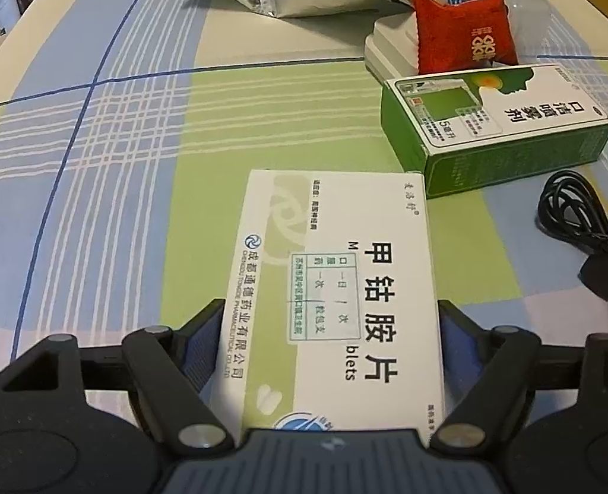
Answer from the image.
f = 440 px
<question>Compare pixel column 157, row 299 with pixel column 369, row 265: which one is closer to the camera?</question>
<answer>Pixel column 369, row 265</answer>
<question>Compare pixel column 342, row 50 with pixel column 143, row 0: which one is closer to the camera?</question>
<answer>Pixel column 342, row 50</answer>
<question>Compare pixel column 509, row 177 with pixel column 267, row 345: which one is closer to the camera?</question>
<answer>Pixel column 267, row 345</answer>
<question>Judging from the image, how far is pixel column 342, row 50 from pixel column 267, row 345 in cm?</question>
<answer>20.6 cm</answer>
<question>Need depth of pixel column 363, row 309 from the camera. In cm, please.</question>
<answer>13.9 cm</answer>
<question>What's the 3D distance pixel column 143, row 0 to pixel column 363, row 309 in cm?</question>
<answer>33.1 cm</answer>
